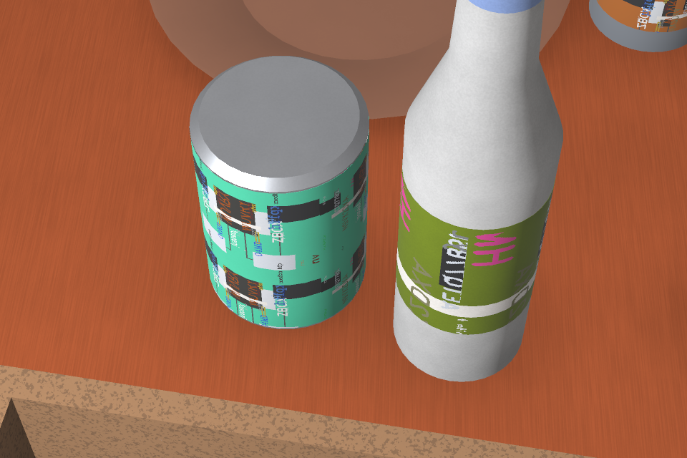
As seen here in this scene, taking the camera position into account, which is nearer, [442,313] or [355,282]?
[442,313]

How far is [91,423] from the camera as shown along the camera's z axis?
0.469 meters

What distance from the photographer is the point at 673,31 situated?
2.343 ft

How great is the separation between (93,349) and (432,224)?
18.4 cm

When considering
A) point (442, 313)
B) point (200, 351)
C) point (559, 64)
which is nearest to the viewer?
point (442, 313)

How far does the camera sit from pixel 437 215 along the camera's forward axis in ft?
1.687

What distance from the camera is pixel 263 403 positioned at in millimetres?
598

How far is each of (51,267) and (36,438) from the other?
167 mm

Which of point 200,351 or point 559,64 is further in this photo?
point 559,64

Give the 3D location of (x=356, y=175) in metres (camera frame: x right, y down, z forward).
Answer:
(0.005, -0.022, 0.555)

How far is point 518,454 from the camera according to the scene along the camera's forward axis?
1.480 feet

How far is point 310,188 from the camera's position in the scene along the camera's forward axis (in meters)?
0.536

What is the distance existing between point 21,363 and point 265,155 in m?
0.161

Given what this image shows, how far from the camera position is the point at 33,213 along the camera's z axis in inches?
26.00

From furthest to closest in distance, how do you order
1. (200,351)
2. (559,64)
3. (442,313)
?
(559,64) > (200,351) > (442,313)

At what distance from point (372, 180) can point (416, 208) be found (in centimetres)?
15.1

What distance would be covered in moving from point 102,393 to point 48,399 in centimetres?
1.9

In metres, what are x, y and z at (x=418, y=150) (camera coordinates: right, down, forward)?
(0.028, -0.029, 0.500)

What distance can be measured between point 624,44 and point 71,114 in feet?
0.970

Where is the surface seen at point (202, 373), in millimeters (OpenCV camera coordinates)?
(-63, 65, 607)

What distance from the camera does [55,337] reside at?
618 mm

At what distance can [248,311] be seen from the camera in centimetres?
61.1
